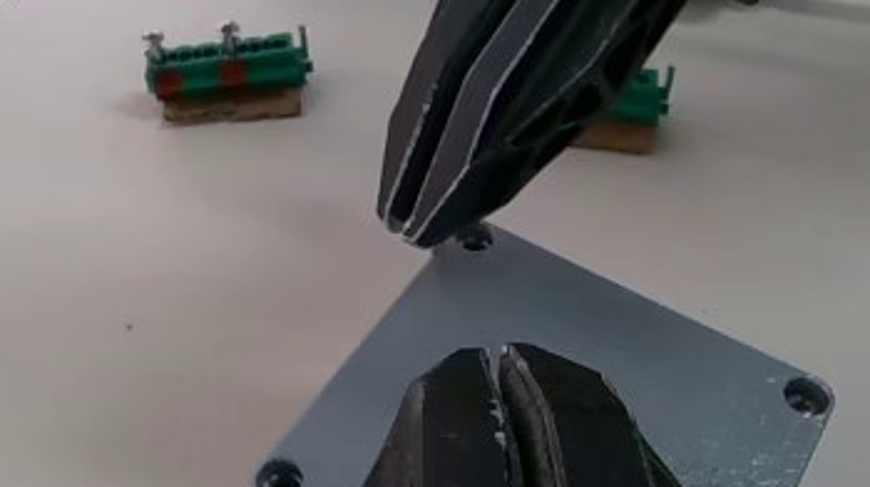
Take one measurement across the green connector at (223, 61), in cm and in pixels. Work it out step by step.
Physical span ≈ 4.7 cm
Edges: (147, 69), (308, 53)
Span in pixels = sqrt((308 - 147)^2 + (69 - 53)^2) = 162 px
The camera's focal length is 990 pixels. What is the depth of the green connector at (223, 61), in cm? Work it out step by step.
Depth = focal length * physical span / span in pixels = 990 * 4.7 / 162 = 28.7 cm
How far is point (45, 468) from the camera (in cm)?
22.8
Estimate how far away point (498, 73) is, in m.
0.156
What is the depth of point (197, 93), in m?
0.293
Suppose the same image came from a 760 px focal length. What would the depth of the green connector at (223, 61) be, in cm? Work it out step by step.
Depth = focal length * physical span / span in pixels = 760 * 4.7 / 162 = 22.0 cm
